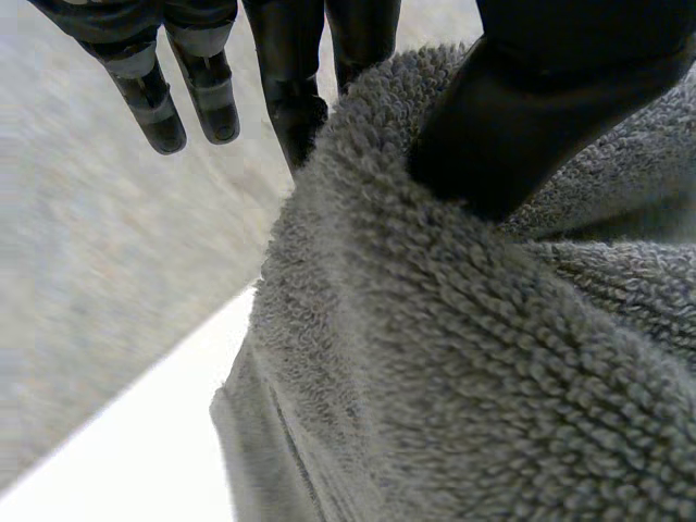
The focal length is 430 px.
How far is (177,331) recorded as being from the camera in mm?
502

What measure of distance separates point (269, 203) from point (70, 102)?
0.240 meters

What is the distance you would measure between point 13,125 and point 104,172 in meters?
0.086

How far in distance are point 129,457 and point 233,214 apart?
0.295 meters

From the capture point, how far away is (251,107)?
550mm

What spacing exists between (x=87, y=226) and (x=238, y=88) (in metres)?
0.246

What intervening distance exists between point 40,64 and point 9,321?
25.8cm

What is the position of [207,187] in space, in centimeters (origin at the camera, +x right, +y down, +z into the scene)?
(-17.3, -9.4, 52.0)

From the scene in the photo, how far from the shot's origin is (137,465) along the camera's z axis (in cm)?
33.1

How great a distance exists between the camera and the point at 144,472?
0.319 meters

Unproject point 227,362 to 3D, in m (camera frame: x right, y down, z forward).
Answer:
(-0.114, 0.092, 0.402)

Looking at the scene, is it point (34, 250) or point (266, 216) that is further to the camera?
point (266, 216)

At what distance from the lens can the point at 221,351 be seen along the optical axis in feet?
1.407

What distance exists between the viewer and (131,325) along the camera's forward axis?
1.557 ft

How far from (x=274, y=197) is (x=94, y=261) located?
226mm

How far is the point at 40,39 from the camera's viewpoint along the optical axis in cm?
42.4

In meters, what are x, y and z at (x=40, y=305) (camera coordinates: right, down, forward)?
(-0.312, 0.041, 0.428)

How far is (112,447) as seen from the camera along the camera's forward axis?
37.3 centimetres

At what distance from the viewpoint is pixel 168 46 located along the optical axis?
491 mm
